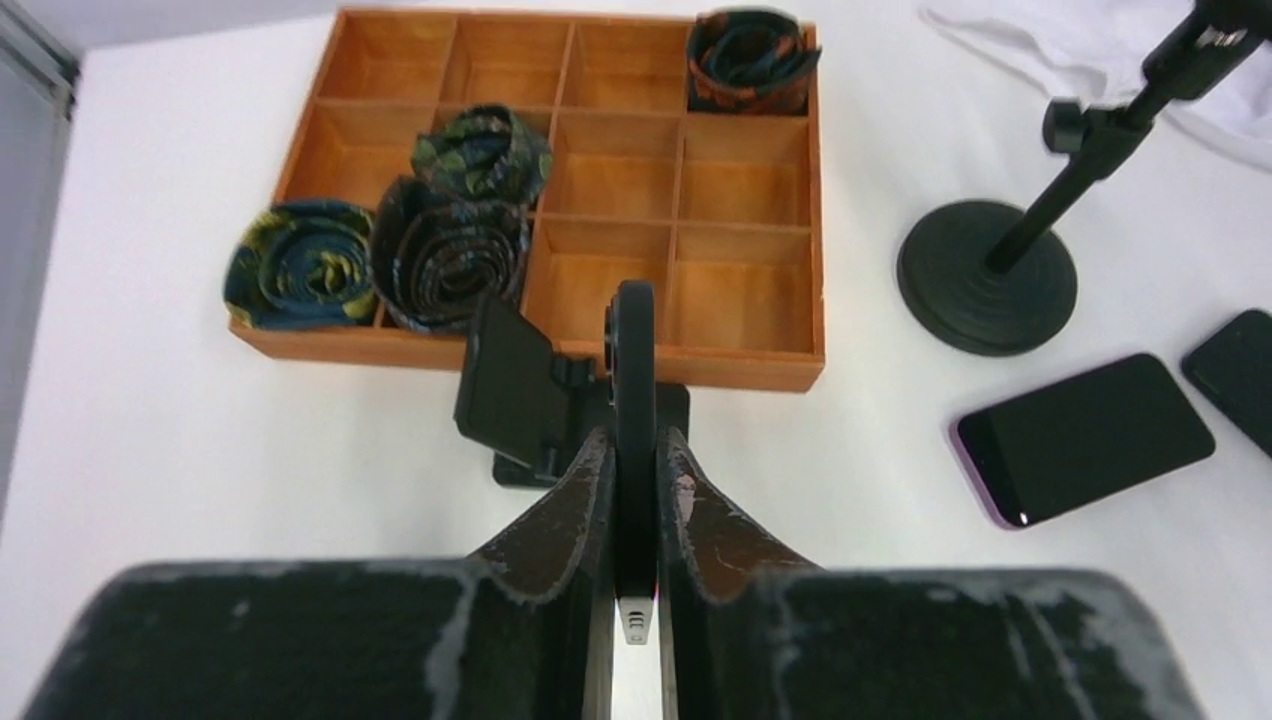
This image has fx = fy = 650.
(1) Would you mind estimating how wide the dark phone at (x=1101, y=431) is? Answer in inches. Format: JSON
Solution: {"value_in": 2.8}
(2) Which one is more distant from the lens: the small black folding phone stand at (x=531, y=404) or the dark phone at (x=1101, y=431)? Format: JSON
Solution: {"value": "dark phone"}
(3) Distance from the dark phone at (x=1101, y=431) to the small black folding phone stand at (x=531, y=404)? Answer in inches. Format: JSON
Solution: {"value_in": 13.1}
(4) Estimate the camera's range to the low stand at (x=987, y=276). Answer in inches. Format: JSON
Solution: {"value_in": 16.1}
